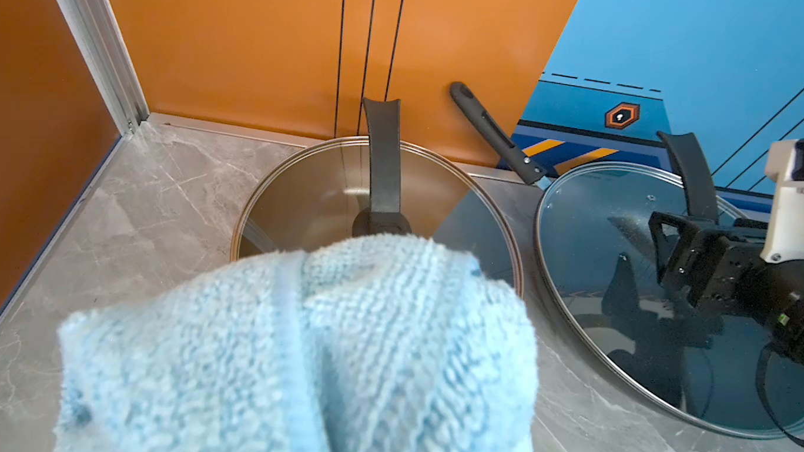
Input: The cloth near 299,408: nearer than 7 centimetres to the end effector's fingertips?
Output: yes
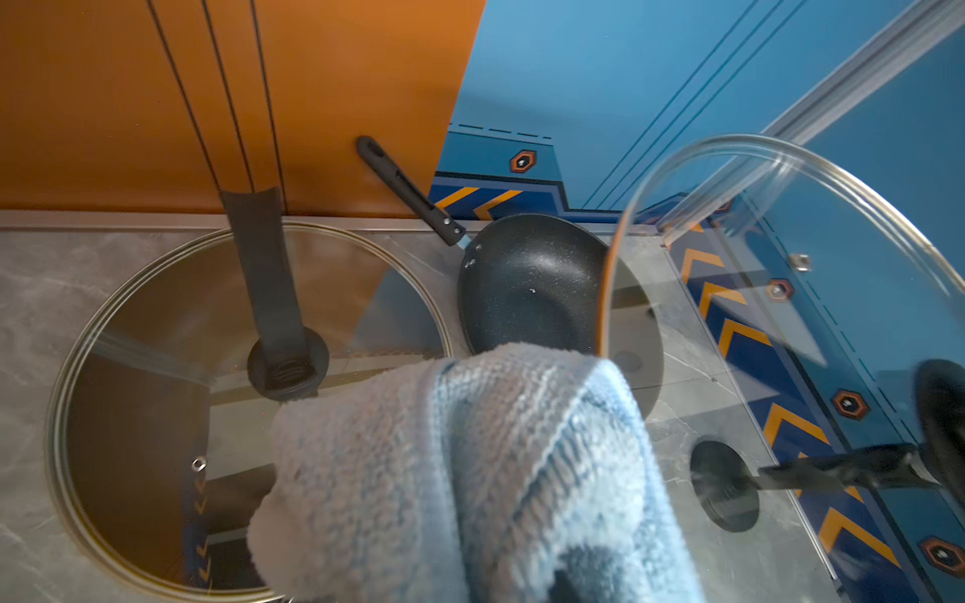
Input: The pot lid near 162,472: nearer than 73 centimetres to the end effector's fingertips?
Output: yes
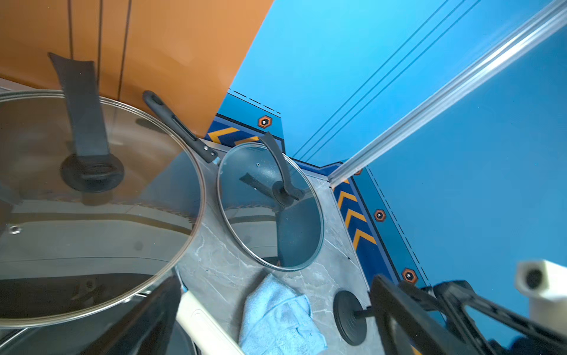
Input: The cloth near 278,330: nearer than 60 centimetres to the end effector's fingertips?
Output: yes
